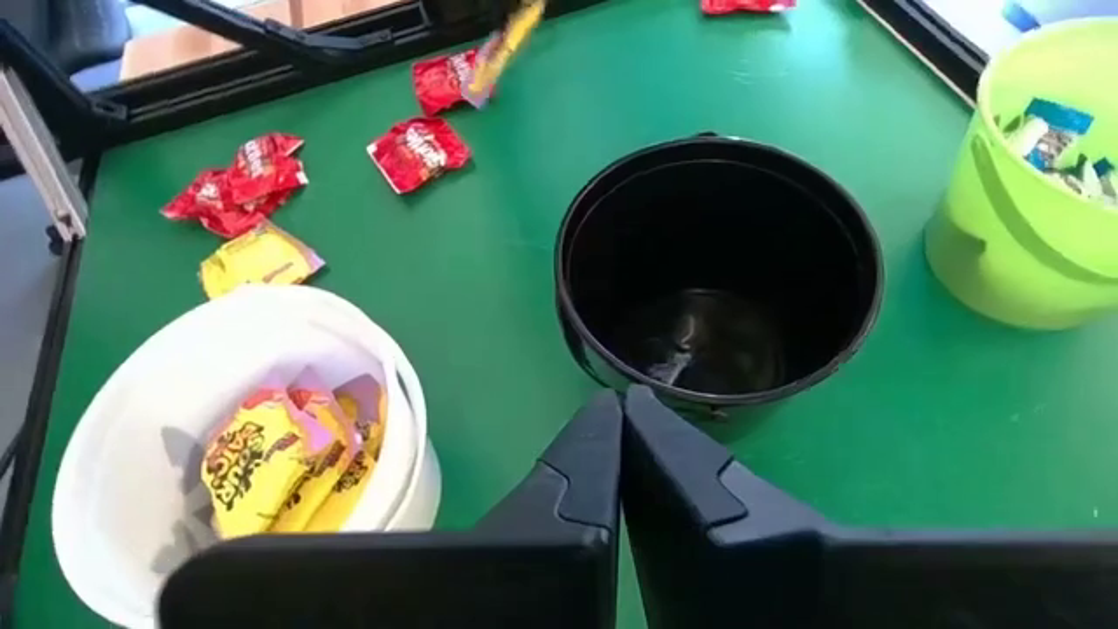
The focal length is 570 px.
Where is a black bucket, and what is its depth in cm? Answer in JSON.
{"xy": [720, 273], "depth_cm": 35.9}
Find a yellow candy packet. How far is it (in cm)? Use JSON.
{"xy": [266, 255], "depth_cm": 42.7}
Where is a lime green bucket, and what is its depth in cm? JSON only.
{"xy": [1022, 238], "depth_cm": 28.5}
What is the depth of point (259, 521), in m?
0.26
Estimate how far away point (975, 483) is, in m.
0.30
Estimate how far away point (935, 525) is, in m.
0.29
